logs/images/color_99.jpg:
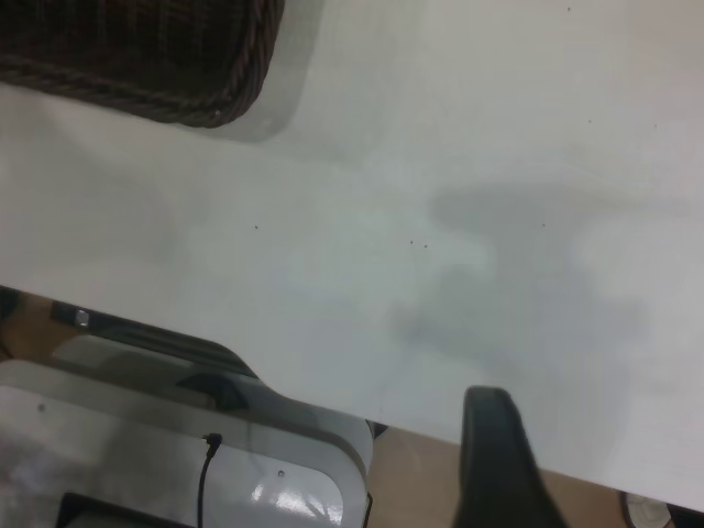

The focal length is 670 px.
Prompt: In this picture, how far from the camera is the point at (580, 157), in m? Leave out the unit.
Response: 0.438

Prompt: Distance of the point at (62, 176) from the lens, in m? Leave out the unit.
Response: 0.473

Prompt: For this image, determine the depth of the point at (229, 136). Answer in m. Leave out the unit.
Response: 0.459

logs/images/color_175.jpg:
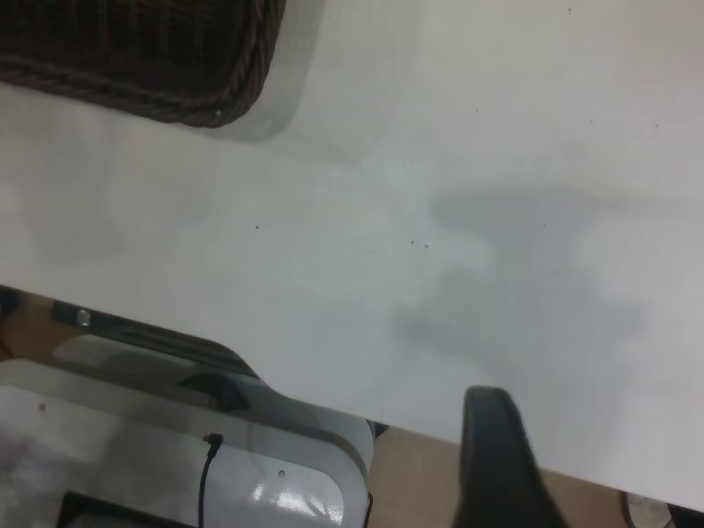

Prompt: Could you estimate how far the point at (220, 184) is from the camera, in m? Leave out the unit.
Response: 0.463

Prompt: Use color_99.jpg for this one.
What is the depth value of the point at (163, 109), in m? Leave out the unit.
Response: 0.365

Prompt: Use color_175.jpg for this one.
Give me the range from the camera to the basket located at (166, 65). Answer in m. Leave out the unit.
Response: 0.442

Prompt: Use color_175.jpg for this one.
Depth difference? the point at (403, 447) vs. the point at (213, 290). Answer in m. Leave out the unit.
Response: 0.884

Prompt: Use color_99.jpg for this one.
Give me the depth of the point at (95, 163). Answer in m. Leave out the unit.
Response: 0.470

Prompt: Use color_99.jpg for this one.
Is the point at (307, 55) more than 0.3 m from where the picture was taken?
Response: Yes

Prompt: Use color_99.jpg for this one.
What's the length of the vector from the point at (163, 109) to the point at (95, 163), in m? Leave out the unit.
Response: 0.130

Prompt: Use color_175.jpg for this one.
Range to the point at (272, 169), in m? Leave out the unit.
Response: 0.458

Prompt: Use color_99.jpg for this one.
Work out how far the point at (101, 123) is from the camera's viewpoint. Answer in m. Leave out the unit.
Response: 0.467

